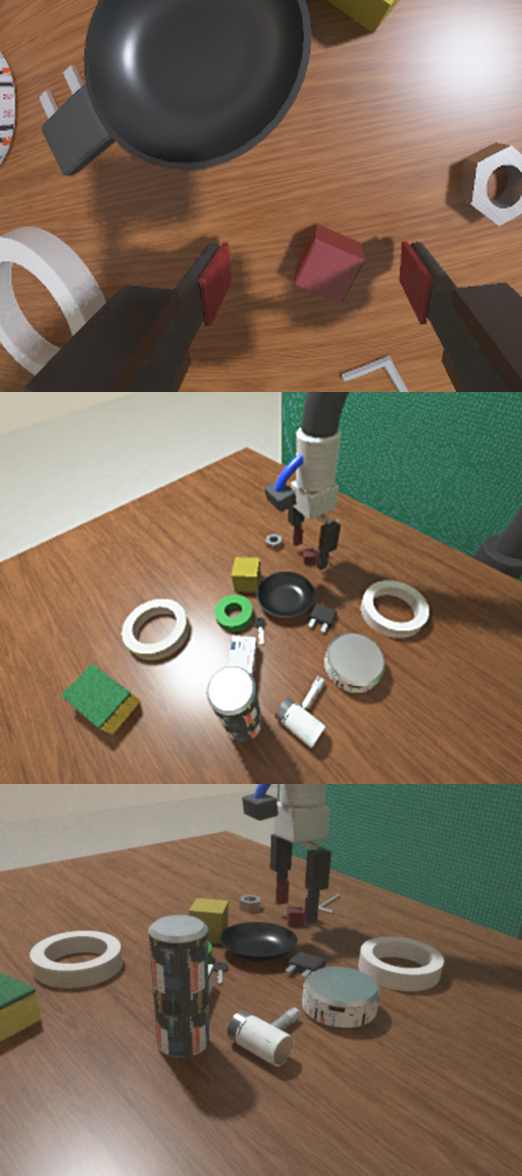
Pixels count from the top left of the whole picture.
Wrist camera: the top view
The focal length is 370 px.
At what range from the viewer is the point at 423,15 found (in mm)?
141

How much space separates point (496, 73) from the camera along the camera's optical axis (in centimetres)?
14.0

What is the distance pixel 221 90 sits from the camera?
162 millimetres

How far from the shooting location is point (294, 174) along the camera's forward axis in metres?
0.168

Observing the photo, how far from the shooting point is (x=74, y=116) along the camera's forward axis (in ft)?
0.550

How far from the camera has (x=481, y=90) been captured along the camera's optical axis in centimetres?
14.3

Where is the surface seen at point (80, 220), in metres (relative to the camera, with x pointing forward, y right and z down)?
(0.196, -0.105, 0.015)

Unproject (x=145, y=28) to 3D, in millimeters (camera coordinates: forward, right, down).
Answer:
(161, -58, -79)

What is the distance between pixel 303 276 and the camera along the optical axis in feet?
0.505

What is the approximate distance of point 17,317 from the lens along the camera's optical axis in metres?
0.221

